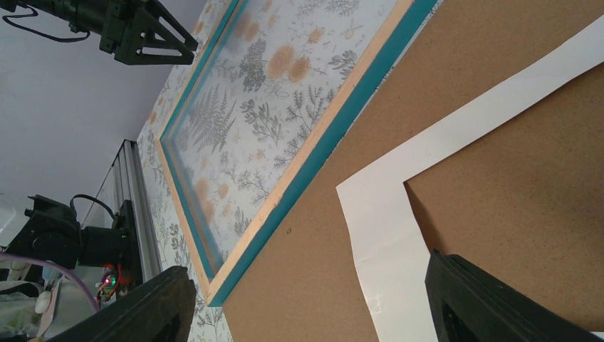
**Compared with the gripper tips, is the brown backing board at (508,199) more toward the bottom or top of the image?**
top

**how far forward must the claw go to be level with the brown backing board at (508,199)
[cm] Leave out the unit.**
6.8

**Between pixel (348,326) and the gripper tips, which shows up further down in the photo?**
pixel (348,326)

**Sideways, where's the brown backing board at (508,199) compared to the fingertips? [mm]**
103 to the right

